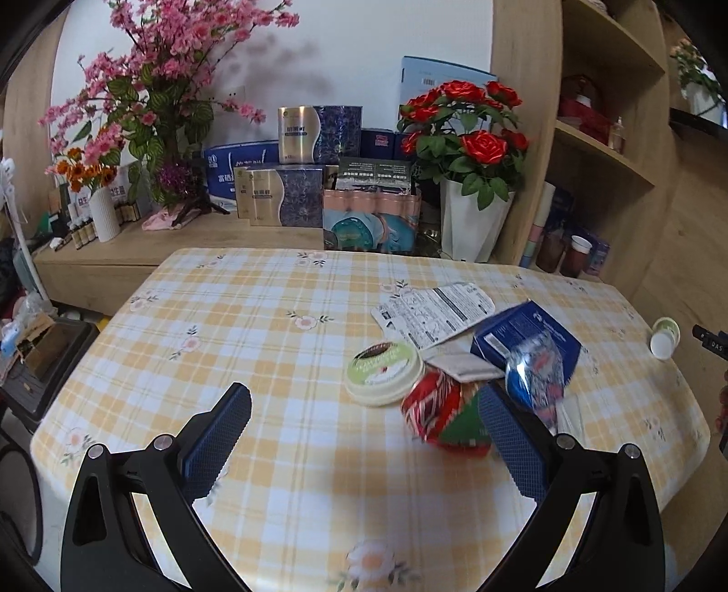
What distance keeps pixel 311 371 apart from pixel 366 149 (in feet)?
2.030

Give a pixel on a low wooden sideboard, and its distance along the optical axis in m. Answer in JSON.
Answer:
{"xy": [137, 255], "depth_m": 0.598}

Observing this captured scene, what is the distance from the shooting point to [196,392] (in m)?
0.274

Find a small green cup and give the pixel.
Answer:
(665, 337)

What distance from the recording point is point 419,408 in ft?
0.777

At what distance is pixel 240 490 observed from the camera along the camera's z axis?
0.196 m

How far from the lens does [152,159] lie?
62.2 cm

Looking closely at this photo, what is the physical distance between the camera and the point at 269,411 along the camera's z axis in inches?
10.66

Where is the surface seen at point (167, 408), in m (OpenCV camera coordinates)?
(-0.223, 0.121, 0.248)

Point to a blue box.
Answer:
(521, 335)

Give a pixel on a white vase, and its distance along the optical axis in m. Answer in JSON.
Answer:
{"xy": [469, 228], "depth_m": 0.560}

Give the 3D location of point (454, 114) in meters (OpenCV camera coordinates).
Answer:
(0.168, -0.344, 0.406)

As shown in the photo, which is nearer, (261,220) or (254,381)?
(254,381)

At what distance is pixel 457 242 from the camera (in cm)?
59.7

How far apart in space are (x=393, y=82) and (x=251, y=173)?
1.615 feet

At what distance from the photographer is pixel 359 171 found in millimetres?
635

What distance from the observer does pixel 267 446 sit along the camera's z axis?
238 mm

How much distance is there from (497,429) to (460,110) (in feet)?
1.685

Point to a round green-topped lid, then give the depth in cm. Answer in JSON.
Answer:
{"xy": [385, 374], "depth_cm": 27.3}

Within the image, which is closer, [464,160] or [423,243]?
[464,160]

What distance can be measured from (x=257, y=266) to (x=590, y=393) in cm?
60.8

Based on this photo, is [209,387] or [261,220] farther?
[261,220]

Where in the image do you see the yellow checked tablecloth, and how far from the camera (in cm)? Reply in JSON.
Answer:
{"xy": [255, 328], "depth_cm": 36.9}
